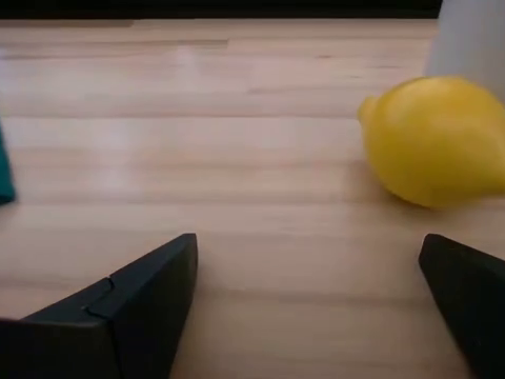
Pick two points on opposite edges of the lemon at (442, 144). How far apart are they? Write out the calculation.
True size: about 3.9 cm
Endpoints: (429, 77), (455, 205)
Size in the image = sqrt((455 - 429)^2 + (205 - 77)^2) = 131 px
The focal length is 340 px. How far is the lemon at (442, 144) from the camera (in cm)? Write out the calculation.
Depth = focal length * true size / size in the image = 340 * 3.9 / 131 = 10.1 cm
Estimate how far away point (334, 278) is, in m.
0.096
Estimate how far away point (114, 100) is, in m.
0.155
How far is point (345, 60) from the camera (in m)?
0.181
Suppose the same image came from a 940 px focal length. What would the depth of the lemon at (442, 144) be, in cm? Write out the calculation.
Depth = focal length * true size / size in the image = 940 * 3.9 / 131 = 28.0 cm
